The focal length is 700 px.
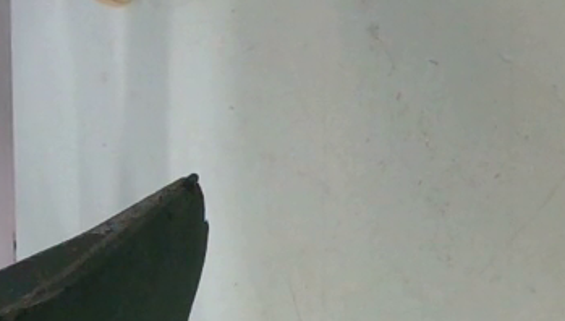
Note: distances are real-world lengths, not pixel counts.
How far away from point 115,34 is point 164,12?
75mm

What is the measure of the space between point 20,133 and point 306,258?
1.400 feet

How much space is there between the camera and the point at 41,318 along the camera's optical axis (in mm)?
90

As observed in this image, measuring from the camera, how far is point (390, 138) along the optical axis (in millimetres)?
499

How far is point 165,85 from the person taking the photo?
661mm

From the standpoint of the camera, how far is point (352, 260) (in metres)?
0.53

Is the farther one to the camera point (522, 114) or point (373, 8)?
point (373, 8)

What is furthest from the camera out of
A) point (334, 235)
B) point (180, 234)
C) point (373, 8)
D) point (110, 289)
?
point (334, 235)

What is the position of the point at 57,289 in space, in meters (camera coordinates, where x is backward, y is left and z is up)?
(-0.095, 0.027, -0.016)

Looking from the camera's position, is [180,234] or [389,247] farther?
[389,247]

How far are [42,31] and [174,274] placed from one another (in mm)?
713

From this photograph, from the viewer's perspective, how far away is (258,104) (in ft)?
1.92

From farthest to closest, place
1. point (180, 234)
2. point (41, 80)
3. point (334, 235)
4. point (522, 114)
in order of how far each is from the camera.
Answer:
point (41, 80)
point (334, 235)
point (522, 114)
point (180, 234)

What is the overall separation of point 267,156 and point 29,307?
49.3 centimetres

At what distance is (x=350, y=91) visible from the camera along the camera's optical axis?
519mm

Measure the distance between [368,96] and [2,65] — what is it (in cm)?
57.3

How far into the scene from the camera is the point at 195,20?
62.9 cm

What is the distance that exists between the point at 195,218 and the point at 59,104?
0.67 metres

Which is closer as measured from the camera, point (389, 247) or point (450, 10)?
point (450, 10)

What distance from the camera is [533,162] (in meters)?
0.43

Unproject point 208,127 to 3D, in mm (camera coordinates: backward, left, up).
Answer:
(-627, 61, 30)

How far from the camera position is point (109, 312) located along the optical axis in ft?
0.35

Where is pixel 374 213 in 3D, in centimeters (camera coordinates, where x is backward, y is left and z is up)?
(-51.5, -6.9, -3.8)
